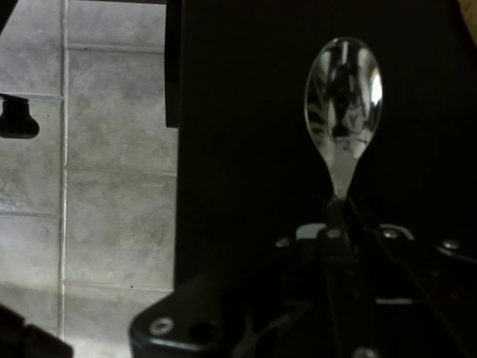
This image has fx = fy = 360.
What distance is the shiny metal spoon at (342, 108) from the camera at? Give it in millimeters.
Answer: Maybe 168 mm.
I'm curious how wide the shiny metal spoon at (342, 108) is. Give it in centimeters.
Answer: It measures about 3.3 cm.
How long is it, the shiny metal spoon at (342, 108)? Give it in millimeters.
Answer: My estimate is 75 mm.
